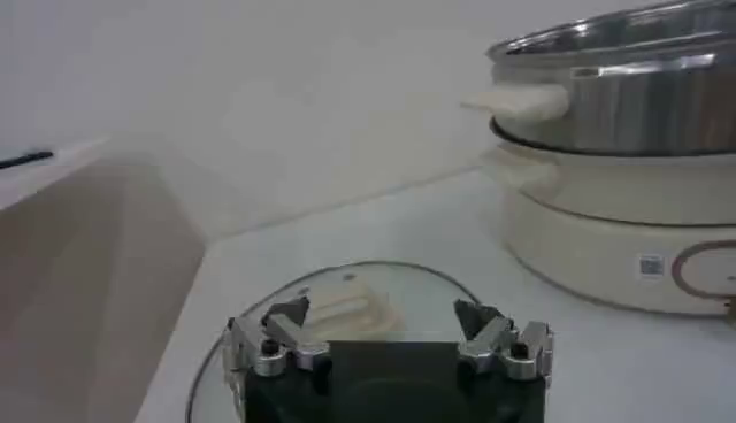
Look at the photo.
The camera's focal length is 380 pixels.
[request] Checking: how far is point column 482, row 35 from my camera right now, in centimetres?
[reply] 58.1 cm
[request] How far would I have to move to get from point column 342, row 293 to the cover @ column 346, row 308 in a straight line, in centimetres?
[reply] 1.4 cm
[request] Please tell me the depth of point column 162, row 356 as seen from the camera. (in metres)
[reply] 0.416 m
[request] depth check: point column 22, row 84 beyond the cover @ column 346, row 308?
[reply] Yes
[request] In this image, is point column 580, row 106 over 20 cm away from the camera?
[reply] Yes
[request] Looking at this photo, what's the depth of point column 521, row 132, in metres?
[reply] 0.339 m
